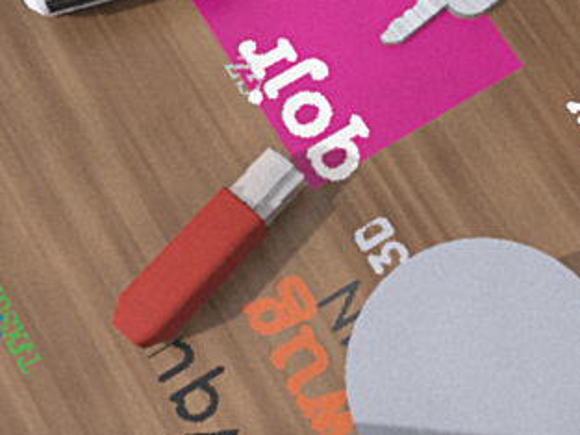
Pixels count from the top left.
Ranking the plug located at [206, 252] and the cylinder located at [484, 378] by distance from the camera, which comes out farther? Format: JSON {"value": "plug"}
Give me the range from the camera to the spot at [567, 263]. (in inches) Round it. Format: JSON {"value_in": 8}
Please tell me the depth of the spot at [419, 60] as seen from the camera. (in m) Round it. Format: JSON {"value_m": 0.23}
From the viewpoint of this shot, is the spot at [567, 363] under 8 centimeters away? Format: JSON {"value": false}
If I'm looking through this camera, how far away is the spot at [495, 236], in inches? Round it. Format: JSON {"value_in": 8}
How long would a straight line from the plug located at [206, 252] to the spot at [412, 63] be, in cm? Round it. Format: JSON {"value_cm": 8}
